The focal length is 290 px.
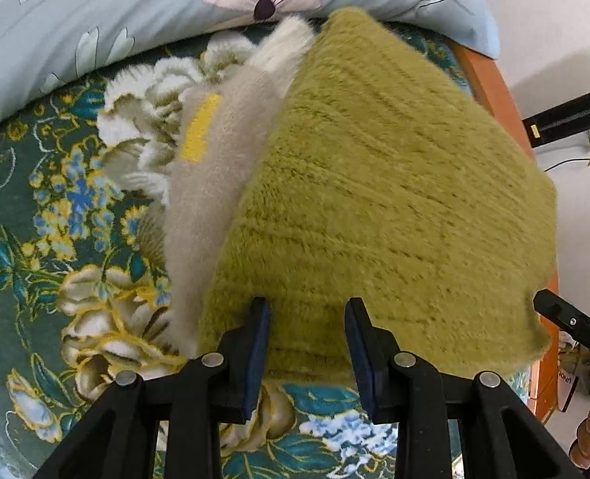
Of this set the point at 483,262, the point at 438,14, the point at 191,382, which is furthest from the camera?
the point at 438,14

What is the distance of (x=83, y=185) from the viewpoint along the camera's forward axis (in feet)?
0.636

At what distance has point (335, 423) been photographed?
0.243 metres

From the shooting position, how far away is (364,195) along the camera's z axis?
135mm

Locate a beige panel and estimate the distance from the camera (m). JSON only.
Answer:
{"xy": [213, 191], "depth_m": 0.134}

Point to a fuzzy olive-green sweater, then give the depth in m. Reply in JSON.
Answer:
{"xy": [391, 191], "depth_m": 0.143}

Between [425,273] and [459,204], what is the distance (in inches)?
2.04

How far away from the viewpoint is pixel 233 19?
0.212m

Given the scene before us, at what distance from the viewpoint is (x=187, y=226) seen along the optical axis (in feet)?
0.454

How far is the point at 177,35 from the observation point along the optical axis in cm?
20.3

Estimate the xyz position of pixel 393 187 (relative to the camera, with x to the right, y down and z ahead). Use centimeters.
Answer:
(5.1, -2.7, 14.3)

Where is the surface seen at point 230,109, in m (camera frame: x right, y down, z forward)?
(-0.033, -0.066, 0.134)

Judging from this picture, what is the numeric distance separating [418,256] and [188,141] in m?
0.143

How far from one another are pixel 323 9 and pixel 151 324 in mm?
352

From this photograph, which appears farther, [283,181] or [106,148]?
[106,148]

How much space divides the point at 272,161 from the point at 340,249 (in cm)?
5.0

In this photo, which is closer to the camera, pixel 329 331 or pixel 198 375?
pixel 198 375

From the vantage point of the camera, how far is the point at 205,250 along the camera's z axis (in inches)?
5.30

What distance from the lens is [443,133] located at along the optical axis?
154 mm
